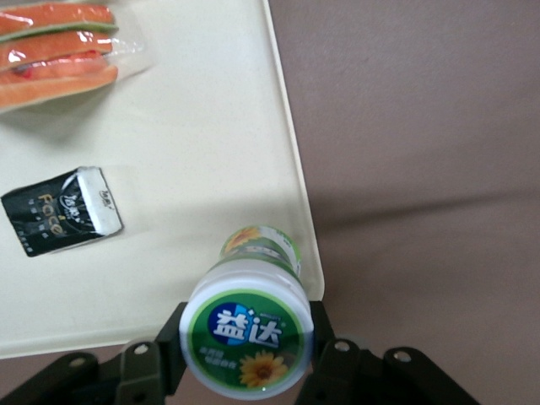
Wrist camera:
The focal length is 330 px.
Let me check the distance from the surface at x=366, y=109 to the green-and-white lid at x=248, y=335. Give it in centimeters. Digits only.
17.3

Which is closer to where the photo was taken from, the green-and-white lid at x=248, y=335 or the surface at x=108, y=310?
green-and-white lid at x=248, y=335

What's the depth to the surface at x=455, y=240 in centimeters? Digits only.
23.9

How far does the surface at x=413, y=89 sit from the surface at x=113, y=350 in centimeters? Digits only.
33.4

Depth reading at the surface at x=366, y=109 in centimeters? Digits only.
22.8

